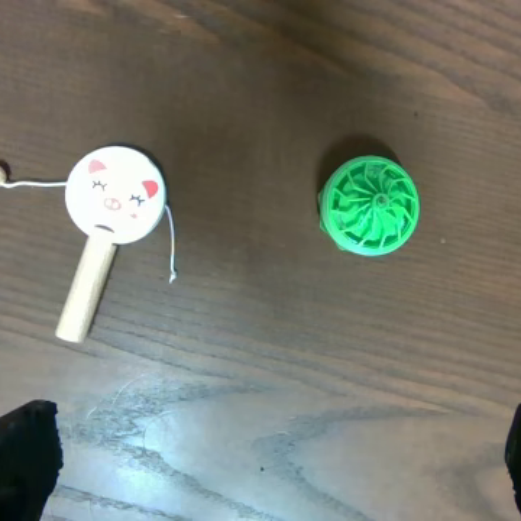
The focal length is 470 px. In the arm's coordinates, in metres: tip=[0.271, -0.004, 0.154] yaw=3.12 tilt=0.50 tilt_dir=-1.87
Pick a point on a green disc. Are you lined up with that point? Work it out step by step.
Green disc: at (368, 197)
Where the gripper would land: (231, 329)
Gap right in the image ≈ 0.067 m
Gap up in the image ≈ 0.069 m
Image right, in the arm's axes = (cos(yaw), sin(yaw)) = (cos(3.12), sin(3.12)) = (-1.000, 0.022)
Image up, in the arm's axes = (-sin(yaw), cos(yaw)) = (-0.022, -1.000)
Move = gap right * image right + gap up * image up = 0.067 * (-1.000, 0.022) + 0.069 * (-0.022, -1.000) = (-0.069, -0.068) m
New position = tip + move = (0.271, -0.004) + (-0.069, -0.068) = (0.202, -0.072) m
Distance to move = sqrt((-0.069)^2 + (-0.068)^2) = 0.097 m
Lined up (within 0.02 m)? 0.097 >= 0.02, so no
